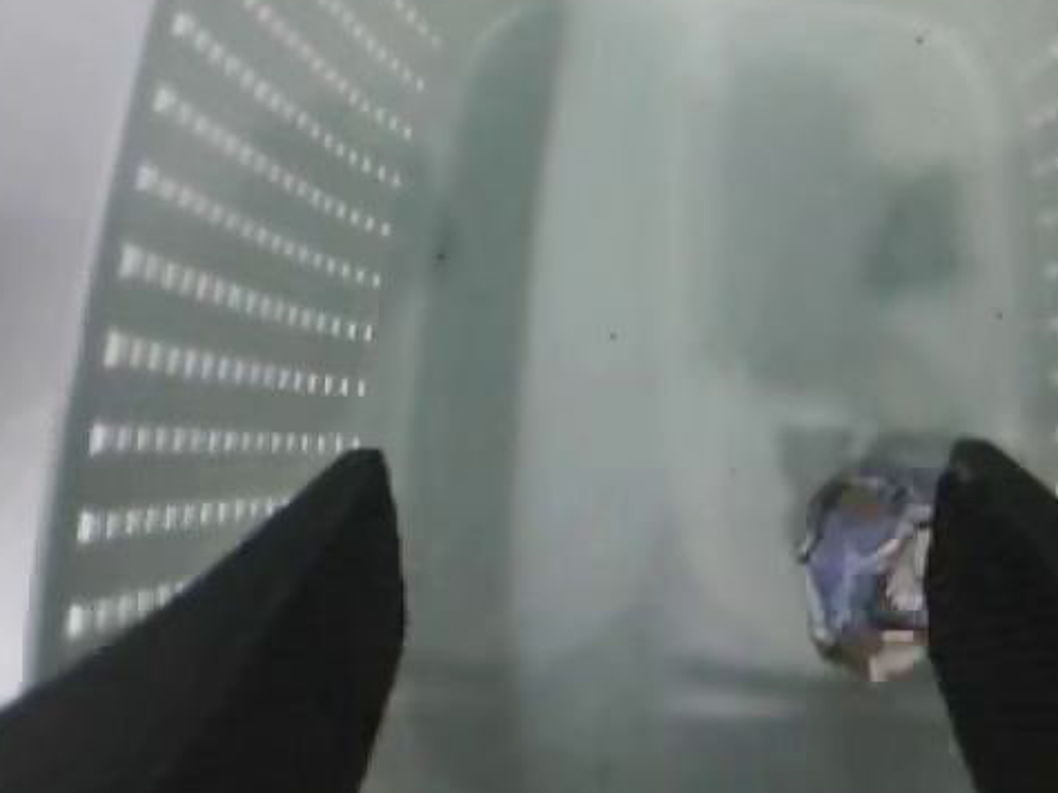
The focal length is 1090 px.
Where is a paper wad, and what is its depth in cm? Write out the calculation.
Pixel: (872, 573)
Edges: (855, 674), (874, 456)
Apparent size = √((874 - 855)² + (674 - 456)²) = 219 px
Actual size ≈ 4.0 cm
Distance from the camera = focal length × actual size / apparent size = 1090 × 4.0 / 219 = 19.9 cm
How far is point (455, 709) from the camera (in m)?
0.21
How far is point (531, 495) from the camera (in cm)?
21.6
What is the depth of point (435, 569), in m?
0.21
